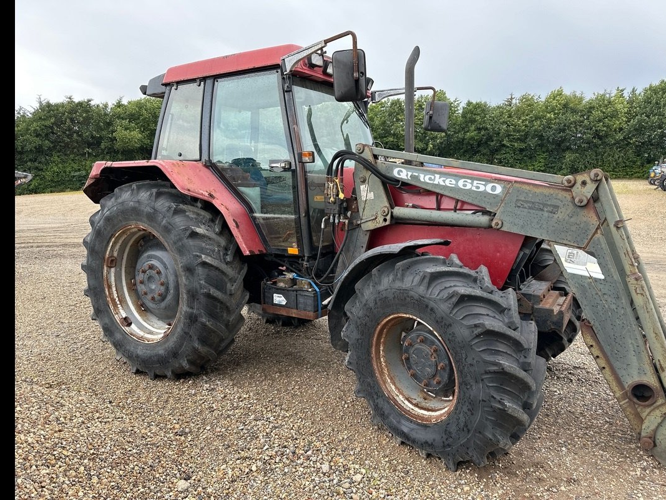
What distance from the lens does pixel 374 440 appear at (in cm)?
287

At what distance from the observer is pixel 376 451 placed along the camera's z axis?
9.03 feet

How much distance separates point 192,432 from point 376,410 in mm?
1159

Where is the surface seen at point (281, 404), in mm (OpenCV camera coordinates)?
(-360, 1072, 3328)

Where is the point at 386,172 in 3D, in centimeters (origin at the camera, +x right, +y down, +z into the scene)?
(37, -53, 323)

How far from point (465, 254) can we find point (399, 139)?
1465 centimetres

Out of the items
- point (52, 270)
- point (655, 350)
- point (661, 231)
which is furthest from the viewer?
point (661, 231)

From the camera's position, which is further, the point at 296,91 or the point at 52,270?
the point at 52,270

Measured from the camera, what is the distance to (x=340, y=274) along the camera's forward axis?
3.51 metres

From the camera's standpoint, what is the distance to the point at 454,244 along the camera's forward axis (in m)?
3.08

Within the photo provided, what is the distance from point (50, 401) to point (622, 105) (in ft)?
86.1

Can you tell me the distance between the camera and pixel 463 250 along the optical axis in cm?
305

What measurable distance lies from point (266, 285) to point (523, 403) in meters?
2.11

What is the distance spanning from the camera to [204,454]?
2.77m

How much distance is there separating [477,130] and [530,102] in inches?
165

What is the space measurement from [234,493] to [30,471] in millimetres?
1089

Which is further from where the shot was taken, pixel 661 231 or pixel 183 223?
pixel 661 231

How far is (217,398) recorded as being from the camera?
3417mm

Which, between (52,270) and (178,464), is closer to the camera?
(178,464)

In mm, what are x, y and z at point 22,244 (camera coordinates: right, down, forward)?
(-6635, -127, 10408)

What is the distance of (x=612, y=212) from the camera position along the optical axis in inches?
98.0

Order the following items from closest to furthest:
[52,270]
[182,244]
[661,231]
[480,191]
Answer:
[480,191]
[182,244]
[52,270]
[661,231]

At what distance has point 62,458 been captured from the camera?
2671 mm
